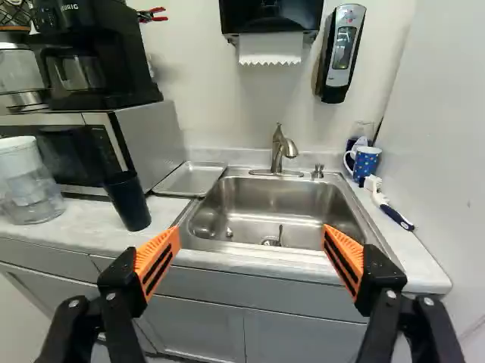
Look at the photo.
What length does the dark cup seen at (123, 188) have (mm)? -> Around 177 mm, longest side.
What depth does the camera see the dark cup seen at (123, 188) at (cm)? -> 46.5 cm from the camera.
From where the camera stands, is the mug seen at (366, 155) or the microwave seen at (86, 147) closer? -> Looks like the microwave.
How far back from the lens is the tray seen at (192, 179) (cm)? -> I'd estimate 81.6 cm.
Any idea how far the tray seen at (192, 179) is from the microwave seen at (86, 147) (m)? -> The distance is about 0.373 m.
